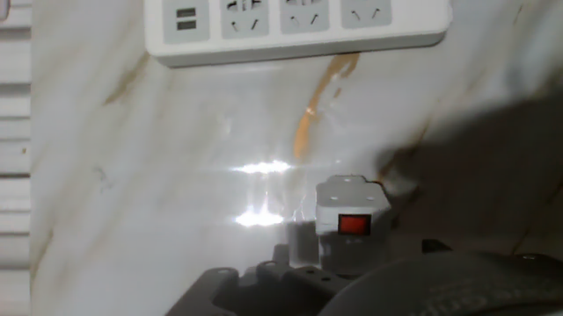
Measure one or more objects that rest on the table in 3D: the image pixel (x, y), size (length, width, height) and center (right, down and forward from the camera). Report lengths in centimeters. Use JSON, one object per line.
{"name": "white plug adapter", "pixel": [354, 219], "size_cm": [5.8, 4.1, 7.6], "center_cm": [4.5, 4.1, 26.3]}

